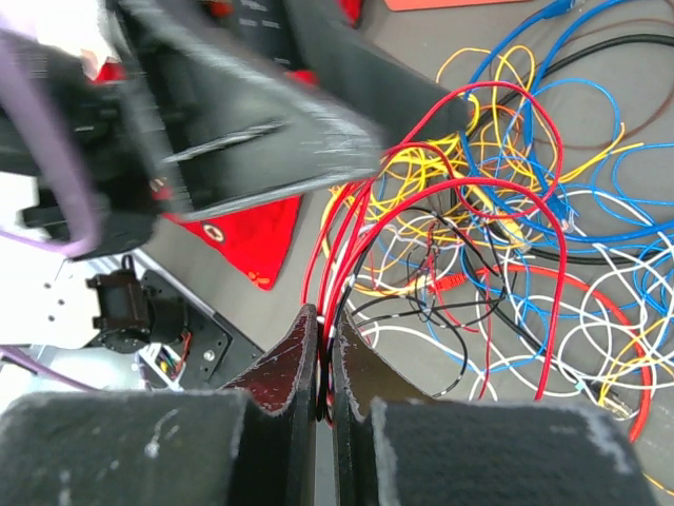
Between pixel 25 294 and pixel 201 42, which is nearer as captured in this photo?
pixel 201 42

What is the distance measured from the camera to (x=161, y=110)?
0.145 meters

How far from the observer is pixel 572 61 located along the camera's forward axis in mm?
405

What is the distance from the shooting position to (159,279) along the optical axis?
24.19 inches

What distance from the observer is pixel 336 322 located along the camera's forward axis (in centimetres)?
12.1

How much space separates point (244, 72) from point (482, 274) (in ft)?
1.103

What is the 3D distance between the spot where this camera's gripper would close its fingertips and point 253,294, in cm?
40.8

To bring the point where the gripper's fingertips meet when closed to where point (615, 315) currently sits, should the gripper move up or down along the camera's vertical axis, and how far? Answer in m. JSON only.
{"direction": "down", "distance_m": 0.031}

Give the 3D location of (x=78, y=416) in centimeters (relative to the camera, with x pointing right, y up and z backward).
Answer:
(-2.0, -1.3, -3.2)

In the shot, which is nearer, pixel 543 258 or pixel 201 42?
pixel 201 42

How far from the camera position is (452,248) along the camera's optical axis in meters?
0.426

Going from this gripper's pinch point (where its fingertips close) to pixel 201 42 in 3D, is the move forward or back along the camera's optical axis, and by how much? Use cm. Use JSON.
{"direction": "back", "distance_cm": 2.0}

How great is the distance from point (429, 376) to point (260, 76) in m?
0.364

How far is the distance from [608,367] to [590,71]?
0.918 ft

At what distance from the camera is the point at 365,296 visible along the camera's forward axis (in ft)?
1.533

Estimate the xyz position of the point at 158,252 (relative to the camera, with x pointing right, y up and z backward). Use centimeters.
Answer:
(-27.7, 0.6, -63.9)

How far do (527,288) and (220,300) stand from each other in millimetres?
385

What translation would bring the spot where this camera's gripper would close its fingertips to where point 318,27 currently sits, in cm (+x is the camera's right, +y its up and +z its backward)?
(-0.5, 12.8, -4.5)

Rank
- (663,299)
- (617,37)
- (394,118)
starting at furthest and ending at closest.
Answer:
(617,37) > (663,299) > (394,118)

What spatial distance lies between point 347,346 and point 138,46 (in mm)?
122

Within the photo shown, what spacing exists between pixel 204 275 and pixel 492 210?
393 millimetres

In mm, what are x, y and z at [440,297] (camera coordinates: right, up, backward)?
(107, -43, -426)

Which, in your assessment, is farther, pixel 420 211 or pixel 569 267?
pixel 420 211

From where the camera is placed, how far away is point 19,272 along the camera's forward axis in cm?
39.3

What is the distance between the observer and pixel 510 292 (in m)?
0.394

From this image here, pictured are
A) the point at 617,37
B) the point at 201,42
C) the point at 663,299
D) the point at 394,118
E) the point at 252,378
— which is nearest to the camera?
the point at 252,378

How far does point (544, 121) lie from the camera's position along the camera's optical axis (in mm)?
407
